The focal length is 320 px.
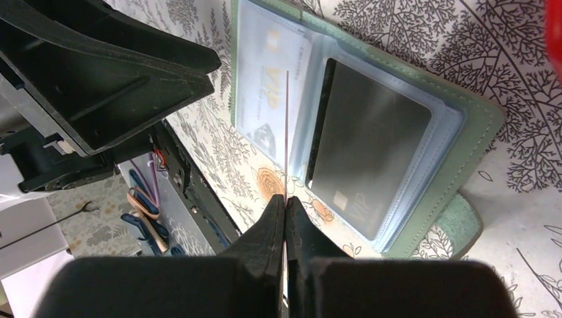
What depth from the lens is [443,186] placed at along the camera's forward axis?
0.421 feet

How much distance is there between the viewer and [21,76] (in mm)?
161

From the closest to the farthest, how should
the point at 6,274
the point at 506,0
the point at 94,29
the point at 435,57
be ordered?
1. the point at 506,0
2. the point at 435,57
3. the point at 94,29
4. the point at 6,274

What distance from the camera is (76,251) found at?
6.405ft

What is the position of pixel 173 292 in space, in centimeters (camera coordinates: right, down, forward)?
(-1.1, 1.3, 3.1)

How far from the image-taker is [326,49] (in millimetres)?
146

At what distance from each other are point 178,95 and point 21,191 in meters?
0.279

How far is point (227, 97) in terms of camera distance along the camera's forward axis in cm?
25.4

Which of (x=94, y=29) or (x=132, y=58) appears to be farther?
(x=94, y=29)

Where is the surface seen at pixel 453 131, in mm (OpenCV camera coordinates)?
(63, -10, 114)

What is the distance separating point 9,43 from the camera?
158mm

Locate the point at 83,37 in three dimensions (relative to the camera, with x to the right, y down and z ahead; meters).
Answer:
(-0.104, -0.064, 0.167)

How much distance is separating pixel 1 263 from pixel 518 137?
258.3 centimetres

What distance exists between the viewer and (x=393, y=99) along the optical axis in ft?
0.414

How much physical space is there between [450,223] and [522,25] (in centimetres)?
8.2

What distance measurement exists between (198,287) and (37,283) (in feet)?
11.764

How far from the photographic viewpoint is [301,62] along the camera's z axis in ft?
0.526

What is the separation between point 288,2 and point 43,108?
0.143 meters

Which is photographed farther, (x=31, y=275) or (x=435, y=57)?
(x=31, y=275)

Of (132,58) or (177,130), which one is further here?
(177,130)

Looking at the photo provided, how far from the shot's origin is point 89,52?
0.547 ft

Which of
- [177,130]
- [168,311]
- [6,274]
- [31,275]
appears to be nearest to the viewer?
[168,311]

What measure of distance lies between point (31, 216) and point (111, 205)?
17.16 inches
